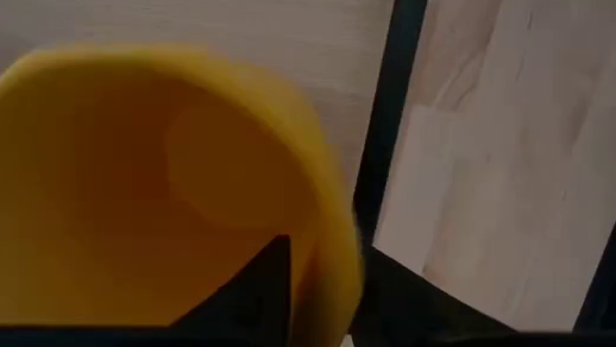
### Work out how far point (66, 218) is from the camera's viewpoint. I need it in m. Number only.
0.111

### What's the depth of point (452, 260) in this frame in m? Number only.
0.337

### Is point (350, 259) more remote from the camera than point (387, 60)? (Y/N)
N

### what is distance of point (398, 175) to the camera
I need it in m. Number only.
0.322

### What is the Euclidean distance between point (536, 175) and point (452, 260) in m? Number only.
0.099

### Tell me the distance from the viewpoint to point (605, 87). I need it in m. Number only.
0.320

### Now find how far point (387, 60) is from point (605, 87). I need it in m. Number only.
0.281

